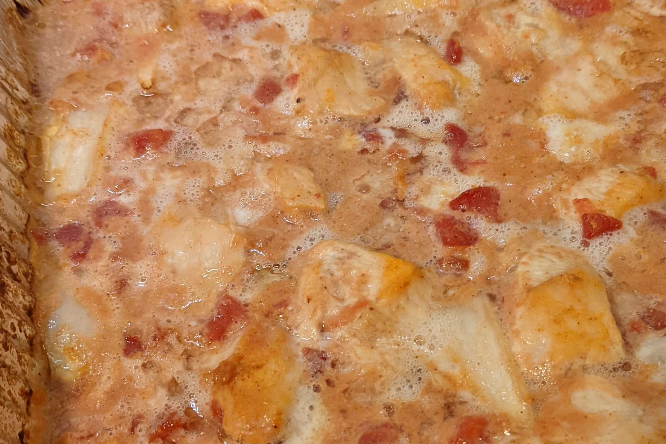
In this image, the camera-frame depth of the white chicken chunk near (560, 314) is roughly 30.0 cm.
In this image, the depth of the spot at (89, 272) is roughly 32.1 cm.
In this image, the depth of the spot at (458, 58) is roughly 37.5 cm.
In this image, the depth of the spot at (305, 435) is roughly 29.0 cm.
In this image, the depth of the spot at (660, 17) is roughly 38.5 cm.
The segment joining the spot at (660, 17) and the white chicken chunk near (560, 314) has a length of 15.2 cm.
